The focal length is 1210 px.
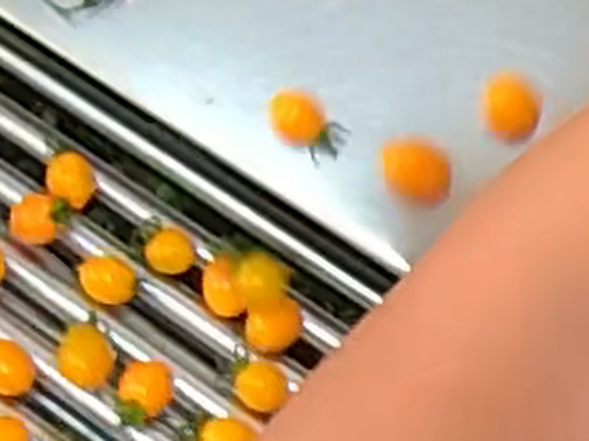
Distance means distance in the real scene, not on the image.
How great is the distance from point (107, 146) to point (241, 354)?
136 millimetres

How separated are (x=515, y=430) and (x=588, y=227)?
59mm

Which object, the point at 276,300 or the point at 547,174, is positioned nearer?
the point at 547,174

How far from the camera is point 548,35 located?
0.57 m

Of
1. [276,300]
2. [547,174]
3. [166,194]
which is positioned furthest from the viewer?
[166,194]

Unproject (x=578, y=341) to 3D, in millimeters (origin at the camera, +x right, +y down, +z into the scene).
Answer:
(64, 27, 279)

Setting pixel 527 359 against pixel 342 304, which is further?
pixel 342 304

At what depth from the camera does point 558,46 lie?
0.57m

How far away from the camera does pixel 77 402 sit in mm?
562

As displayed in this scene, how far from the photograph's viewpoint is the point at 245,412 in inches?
22.07

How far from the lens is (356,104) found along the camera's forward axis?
1.905 ft

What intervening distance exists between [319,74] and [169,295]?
5.13 inches

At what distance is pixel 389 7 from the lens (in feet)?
1.90

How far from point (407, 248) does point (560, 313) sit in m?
0.31

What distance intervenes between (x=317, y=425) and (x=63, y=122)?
1.218 ft

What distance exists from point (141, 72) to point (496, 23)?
0.565 feet

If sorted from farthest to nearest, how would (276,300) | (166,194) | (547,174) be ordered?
(166,194)
(276,300)
(547,174)

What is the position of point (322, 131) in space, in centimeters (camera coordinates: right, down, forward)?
(1.3, -4.1, 56.0)

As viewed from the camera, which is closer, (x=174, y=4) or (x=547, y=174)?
(x=547, y=174)

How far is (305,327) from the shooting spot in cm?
60.5

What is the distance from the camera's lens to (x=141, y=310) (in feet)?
1.95

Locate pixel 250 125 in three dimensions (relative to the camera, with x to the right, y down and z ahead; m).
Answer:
(-0.021, -0.046, 0.585)

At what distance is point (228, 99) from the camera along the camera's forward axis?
58.5cm
